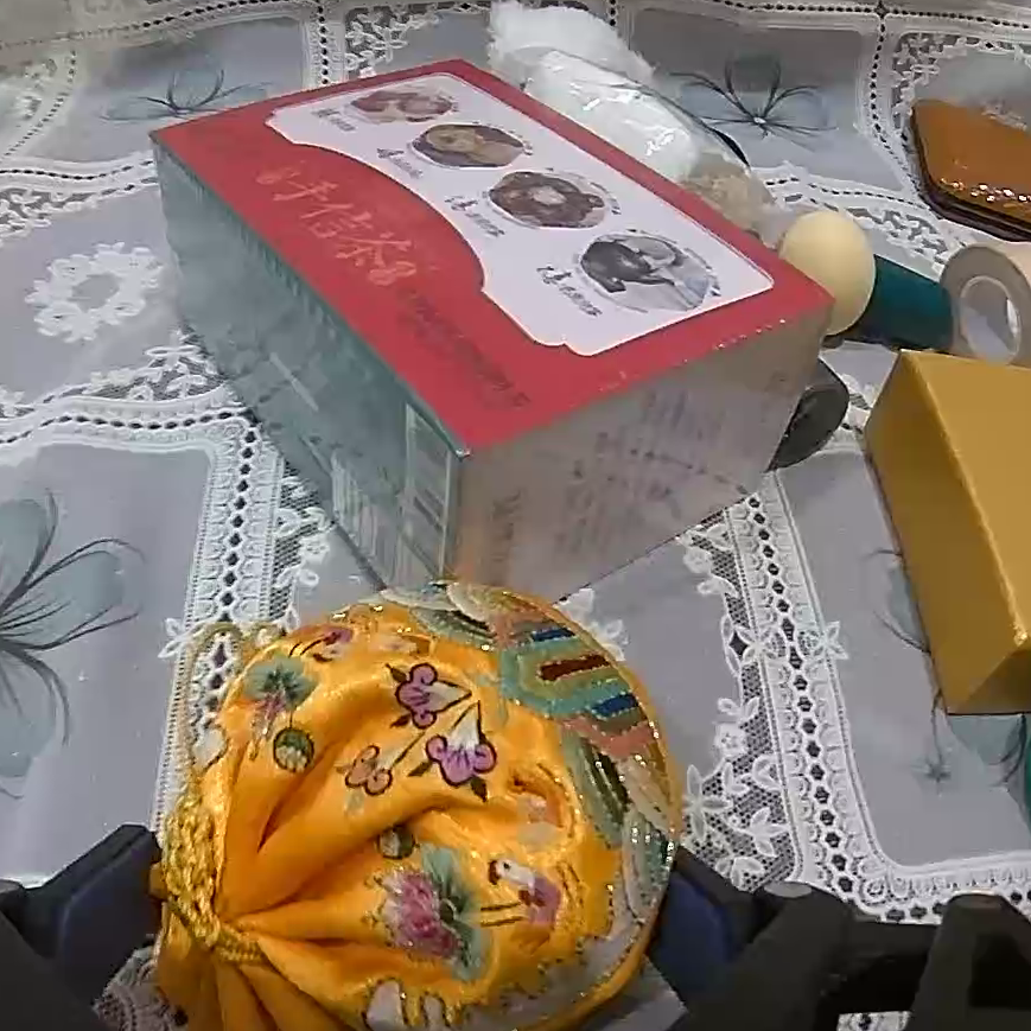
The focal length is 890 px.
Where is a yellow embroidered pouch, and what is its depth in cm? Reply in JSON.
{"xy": [419, 810], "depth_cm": 10.9}
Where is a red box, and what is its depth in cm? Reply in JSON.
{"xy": [478, 265], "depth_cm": 15.5}
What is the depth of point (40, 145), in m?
0.30
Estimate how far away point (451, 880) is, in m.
0.10
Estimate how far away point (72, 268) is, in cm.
26.1
